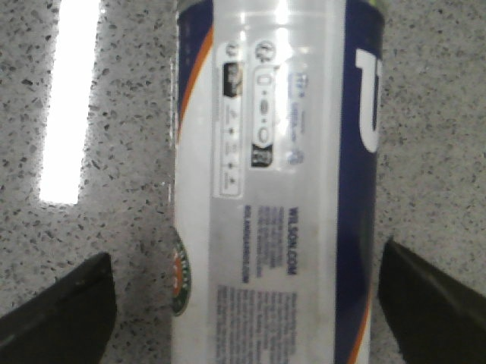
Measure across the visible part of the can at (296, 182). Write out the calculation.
Physical size ≈ 5.0 cm
Opposite edges: (175, 180), (374, 184)
Size in pixels = √((374 - 175)² + (184 - 180)²) = 199 px
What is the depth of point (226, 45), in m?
0.082
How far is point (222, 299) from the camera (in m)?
0.087
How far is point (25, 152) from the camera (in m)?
0.152
